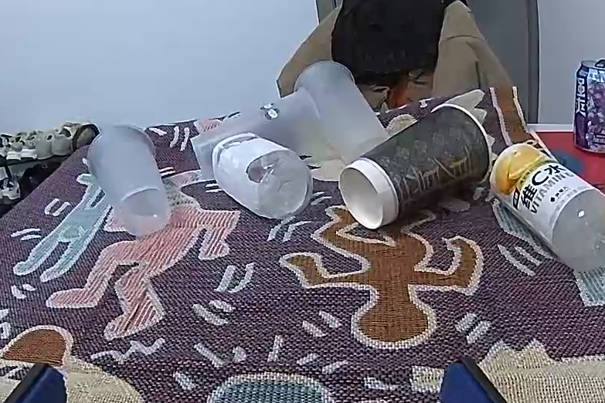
In the wrist camera's frame, what's the left/right, up/down and forward/back translation from the soda can at (x=596, y=103) to the frosted plastic cup at (x=120, y=155)?
1) left by 57.4cm, down by 7.2cm and forward by 6.5cm
2) left by 57.4cm, up by 7.2cm and forward by 6.5cm
3) right by 57.4cm, down by 7.2cm and forward by 6.5cm
4) right by 57.4cm, up by 7.2cm and forward by 6.5cm
1) left by 57.4cm, down by 7.2cm and forward by 6.5cm
Check this for me: is the frosted plastic cup narrower than 14cm?
1) No
2) Yes
2) Yes
